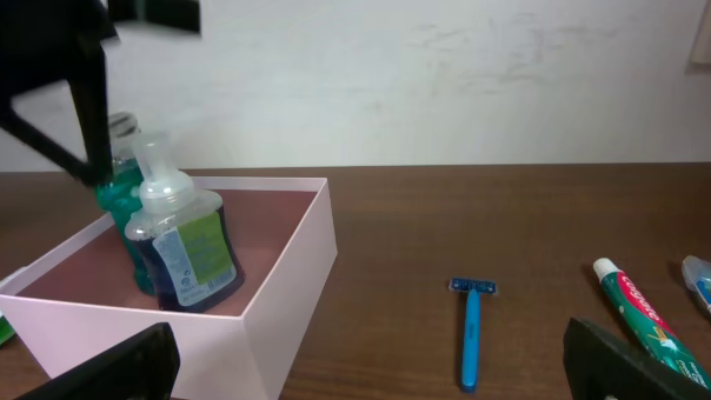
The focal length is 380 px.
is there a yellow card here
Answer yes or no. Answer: No.
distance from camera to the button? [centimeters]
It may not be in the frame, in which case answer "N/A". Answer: N/A
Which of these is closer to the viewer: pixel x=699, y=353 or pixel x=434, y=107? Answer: Pixel x=699, y=353.
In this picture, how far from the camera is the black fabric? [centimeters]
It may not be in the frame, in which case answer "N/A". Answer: N/A
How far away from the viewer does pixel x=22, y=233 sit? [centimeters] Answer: Approx. 53.5 cm.
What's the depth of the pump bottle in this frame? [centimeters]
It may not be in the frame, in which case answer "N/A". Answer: Approx. 33.0 cm.
